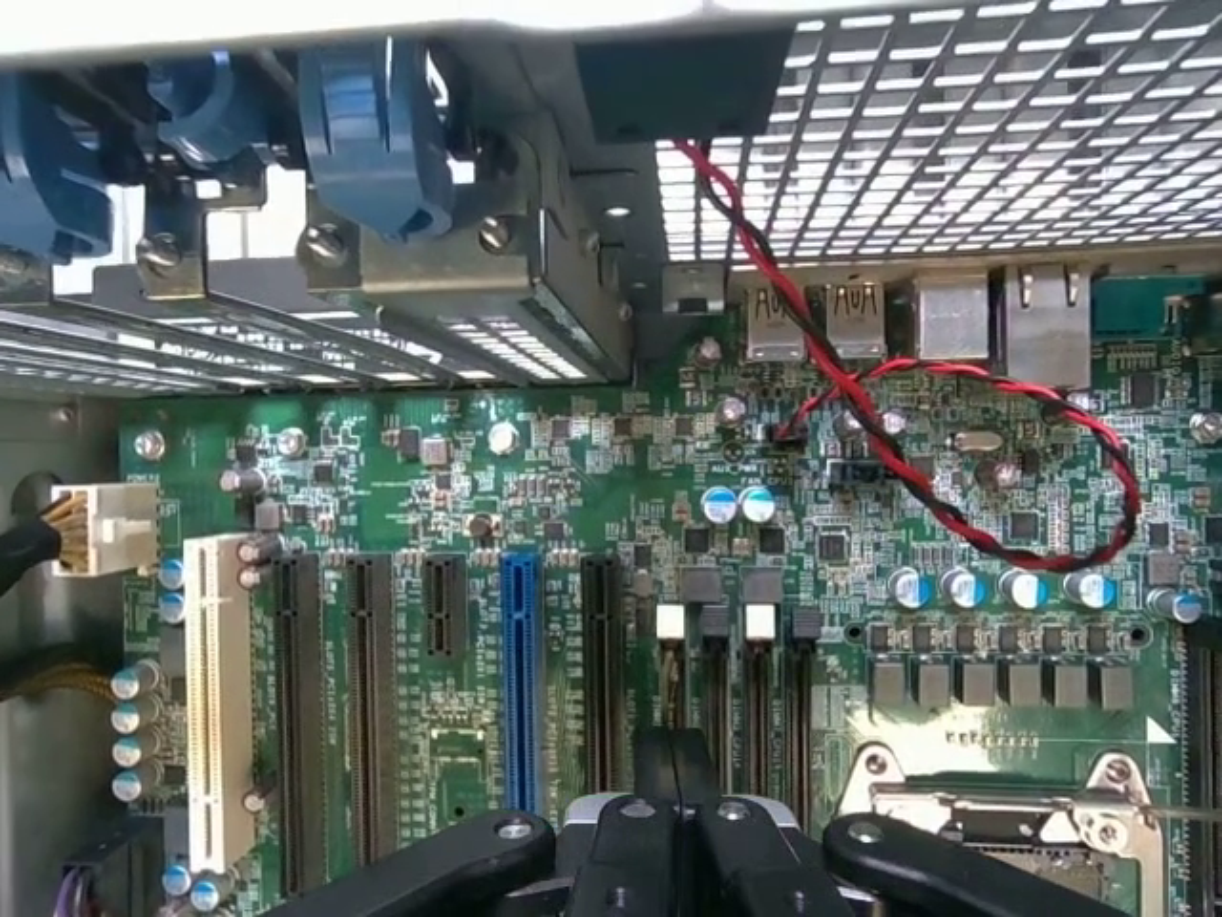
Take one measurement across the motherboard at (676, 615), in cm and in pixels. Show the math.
True size ≈ 27.1 cm
Opposite edges: (126, 615), (1188, 615)
Size in the image = 1188 − 126 = 1062 px
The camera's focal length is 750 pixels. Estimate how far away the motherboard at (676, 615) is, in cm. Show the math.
Distance = focal length × true size ÷ size in the image = 750 × 27.1 ÷ 1062 = 19.1 cm
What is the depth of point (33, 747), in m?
0.188
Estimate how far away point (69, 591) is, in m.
0.200
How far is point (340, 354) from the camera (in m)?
0.144
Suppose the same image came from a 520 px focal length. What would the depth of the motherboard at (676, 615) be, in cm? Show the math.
Distance = focal length × true size ÷ size in the image = 520 × 27.1 ÷ 1062 = 13.3 cm
